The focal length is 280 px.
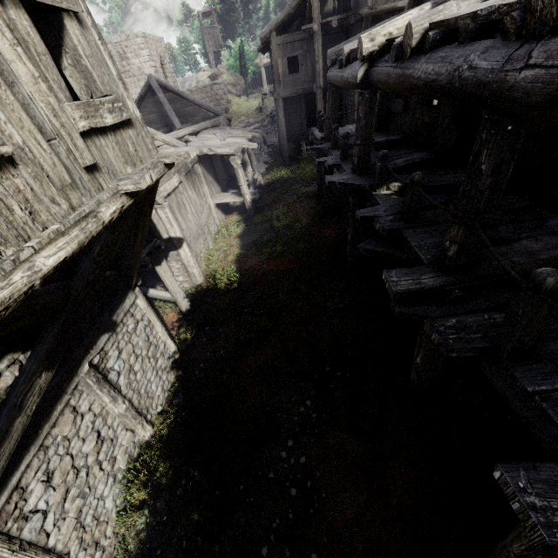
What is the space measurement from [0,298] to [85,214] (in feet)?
4.50

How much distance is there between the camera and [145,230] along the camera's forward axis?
5961 millimetres

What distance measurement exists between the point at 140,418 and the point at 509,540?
678cm

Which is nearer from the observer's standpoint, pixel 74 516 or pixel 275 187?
pixel 74 516

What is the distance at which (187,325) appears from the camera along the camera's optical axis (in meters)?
10.3

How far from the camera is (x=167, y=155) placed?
494cm

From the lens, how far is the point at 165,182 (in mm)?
11266

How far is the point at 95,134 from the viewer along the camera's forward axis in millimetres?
3676

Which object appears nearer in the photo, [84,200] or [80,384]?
[84,200]

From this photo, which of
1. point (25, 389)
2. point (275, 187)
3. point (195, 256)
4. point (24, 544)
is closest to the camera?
point (25, 389)

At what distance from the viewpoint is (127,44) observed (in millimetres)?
24359

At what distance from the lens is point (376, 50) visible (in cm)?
555

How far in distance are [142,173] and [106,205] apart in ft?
2.53

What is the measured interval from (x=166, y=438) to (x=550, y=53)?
8502 millimetres

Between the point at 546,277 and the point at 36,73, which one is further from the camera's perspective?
the point at 36,73

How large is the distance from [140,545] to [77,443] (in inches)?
92.9

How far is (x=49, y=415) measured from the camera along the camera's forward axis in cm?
454

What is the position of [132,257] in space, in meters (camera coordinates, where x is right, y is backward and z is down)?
(-3.30, -6.27, -0.48)

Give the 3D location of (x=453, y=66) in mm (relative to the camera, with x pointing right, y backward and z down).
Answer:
(2012, -3211, -2443)

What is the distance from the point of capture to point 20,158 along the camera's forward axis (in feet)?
8.44

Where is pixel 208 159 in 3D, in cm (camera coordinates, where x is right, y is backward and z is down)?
(-412, -1638, -704)

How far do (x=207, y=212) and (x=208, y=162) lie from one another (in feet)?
11.5

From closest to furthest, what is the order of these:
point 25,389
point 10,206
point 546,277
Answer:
point 546,277 < point 10,206 < point 25,389
